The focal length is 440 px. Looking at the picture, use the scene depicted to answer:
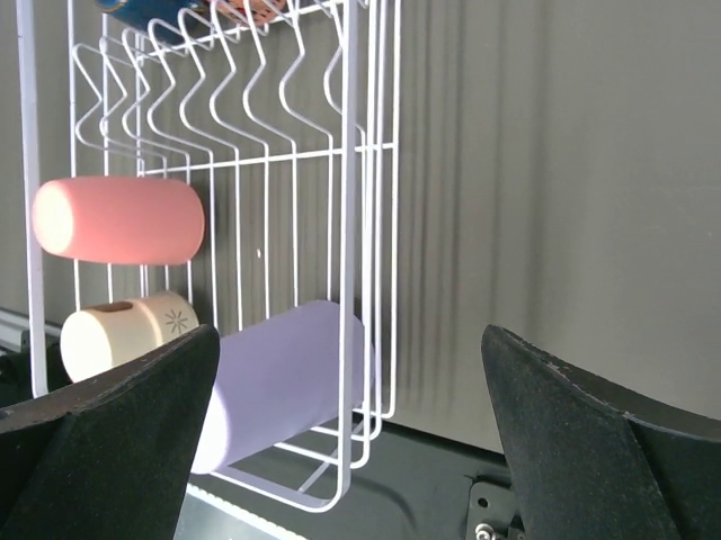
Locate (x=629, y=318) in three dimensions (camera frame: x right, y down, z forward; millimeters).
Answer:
(158, 26, 256)

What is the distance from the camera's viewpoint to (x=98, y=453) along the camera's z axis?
3.11 inches

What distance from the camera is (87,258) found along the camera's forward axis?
13.29 inches

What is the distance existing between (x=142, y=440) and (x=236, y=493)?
1.227ft

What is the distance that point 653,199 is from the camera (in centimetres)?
24.6

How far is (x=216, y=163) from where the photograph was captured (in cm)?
39.9

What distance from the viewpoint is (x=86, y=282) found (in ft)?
1.72

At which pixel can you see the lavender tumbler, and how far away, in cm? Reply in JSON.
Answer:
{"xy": [282, 377], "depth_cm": 24.3}

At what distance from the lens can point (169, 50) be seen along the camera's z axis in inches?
15.58

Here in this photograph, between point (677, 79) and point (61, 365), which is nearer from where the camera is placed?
point (677, 79)

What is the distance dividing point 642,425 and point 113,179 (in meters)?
0.37

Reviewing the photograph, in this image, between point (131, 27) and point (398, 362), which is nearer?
point (398, 362)

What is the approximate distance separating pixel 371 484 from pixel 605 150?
11.39 inches

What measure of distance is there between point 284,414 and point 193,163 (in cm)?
28.0

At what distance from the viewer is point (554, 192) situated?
271 millimetres

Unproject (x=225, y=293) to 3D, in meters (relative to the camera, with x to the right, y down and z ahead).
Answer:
(-0.123, 0.018, 0.405)

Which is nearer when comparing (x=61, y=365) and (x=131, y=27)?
(x=131, y=27)

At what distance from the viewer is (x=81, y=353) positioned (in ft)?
1.13
